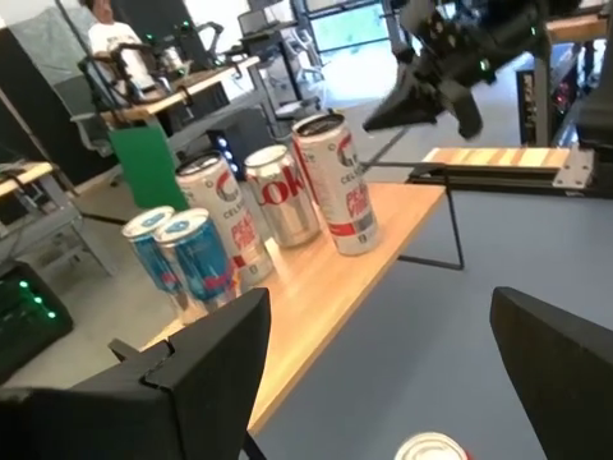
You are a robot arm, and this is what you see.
### Considering only the image, should the tall can at (x=206, y=179) be slid left or right to align with the gripper?
Right

### If we want the gripper farther from the small pale can at (x=141, y=228), do we nudge it right or left?
Right

